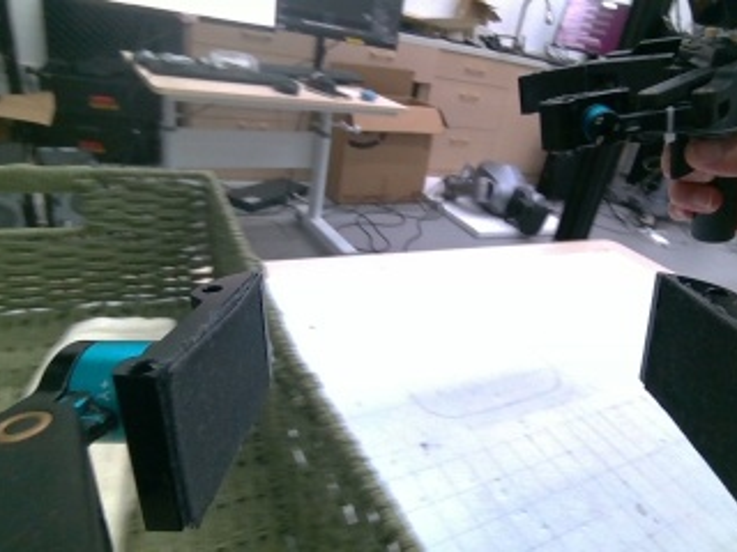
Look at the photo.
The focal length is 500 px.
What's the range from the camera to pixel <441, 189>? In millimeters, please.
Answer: 2995 millimeters.
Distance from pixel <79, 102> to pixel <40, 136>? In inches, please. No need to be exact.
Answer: 10 inches.
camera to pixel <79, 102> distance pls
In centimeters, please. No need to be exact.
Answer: 251 centimeters.
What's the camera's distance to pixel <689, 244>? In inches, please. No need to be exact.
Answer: 120 inches.
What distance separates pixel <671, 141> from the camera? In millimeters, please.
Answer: 241 millimeters.
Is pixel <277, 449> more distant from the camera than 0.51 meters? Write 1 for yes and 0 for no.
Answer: 0
